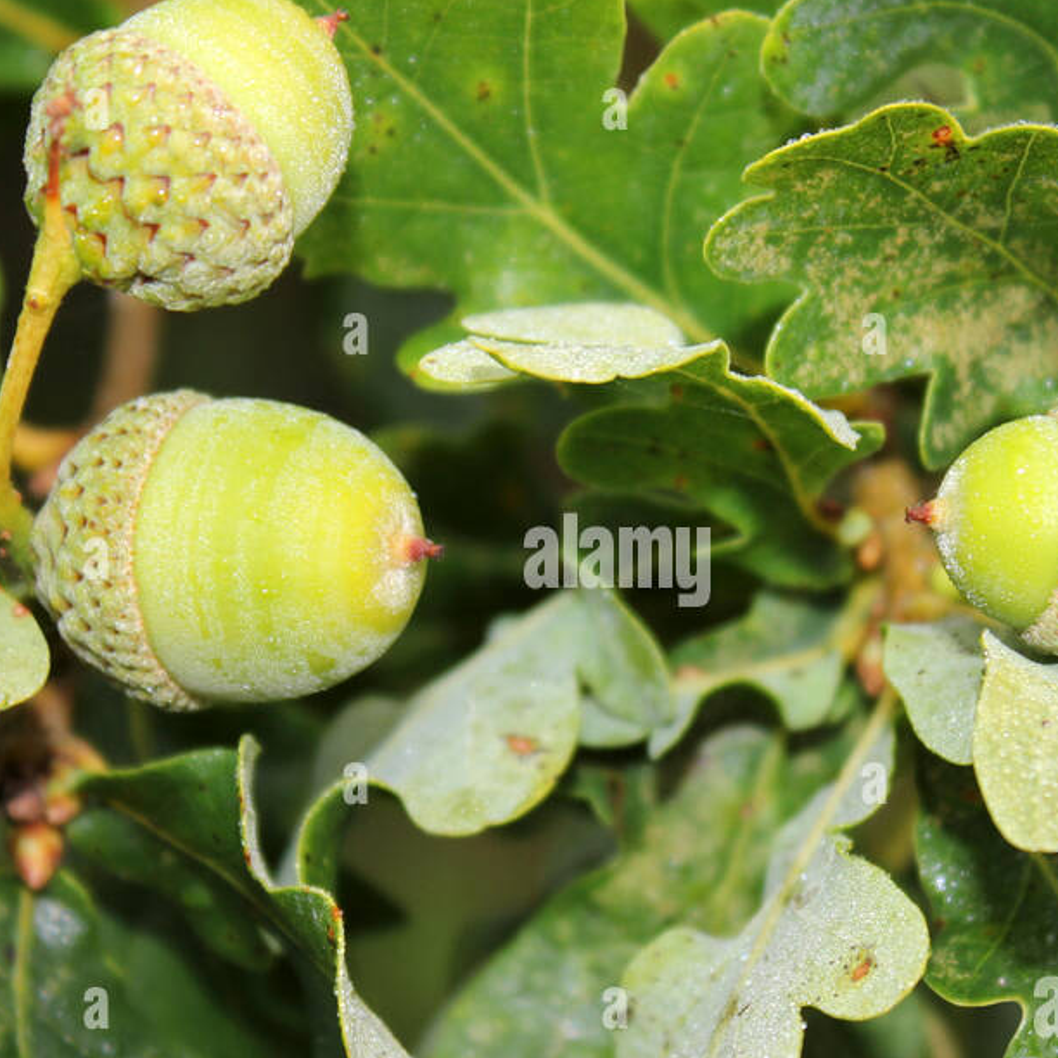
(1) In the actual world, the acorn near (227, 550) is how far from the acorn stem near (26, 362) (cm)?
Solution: 1.7 centimetres
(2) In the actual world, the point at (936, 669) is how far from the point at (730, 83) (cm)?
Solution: 4.1 centimetres
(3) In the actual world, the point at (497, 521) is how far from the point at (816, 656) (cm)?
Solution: 3.3 centimetres
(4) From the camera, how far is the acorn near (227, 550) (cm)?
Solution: 15.3 centimetres
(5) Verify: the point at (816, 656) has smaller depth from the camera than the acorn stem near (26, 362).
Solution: No
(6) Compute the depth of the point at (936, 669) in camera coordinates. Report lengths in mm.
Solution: 163 millimetres
